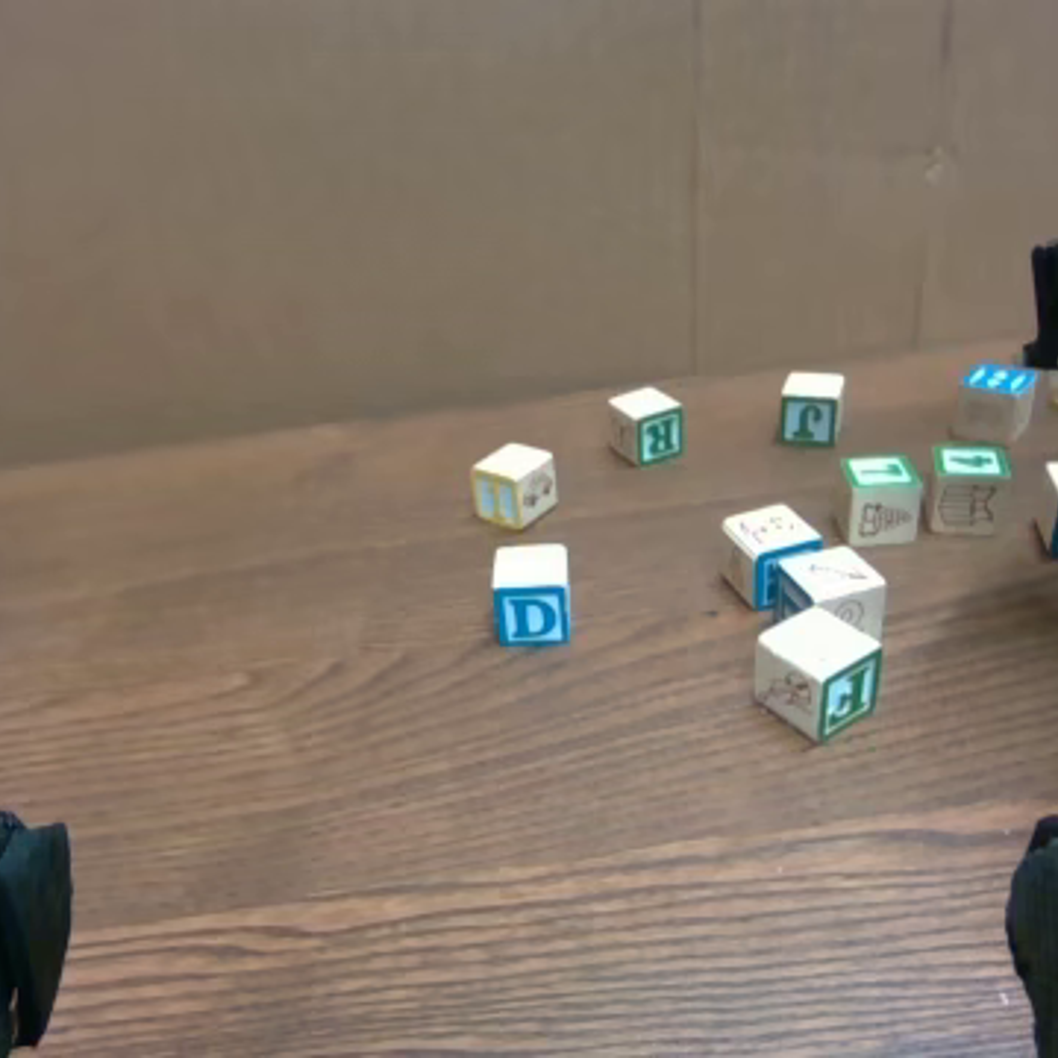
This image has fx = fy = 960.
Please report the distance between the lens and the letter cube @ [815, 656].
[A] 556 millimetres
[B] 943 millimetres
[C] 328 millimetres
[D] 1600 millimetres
[C] 328 millimetres
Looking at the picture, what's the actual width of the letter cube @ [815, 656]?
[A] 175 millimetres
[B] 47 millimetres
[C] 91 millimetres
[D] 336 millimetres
[B] 47 millimetres
